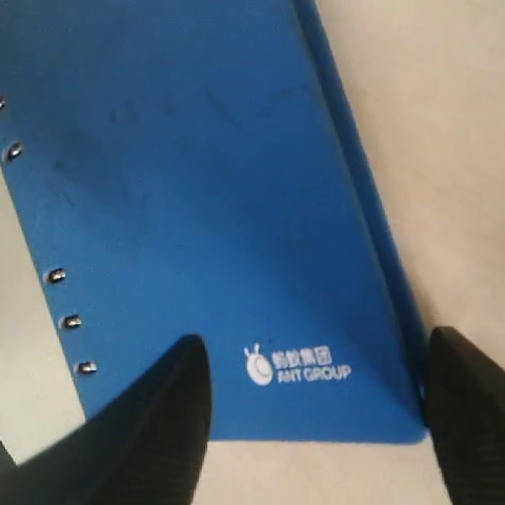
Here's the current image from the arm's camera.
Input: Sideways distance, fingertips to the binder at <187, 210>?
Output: Something like 3.5 centimeters to the left.
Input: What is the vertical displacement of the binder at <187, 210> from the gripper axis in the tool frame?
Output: Jog 2.5 centimeters up.
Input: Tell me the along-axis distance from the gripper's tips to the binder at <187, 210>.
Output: 4.1 centimeters or so.
